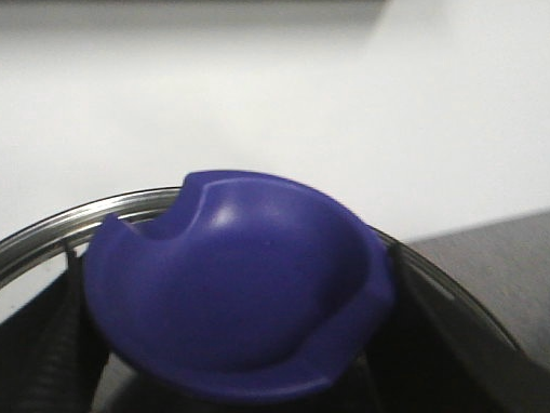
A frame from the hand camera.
What's the blue lid knob's width? -> about 55 mm
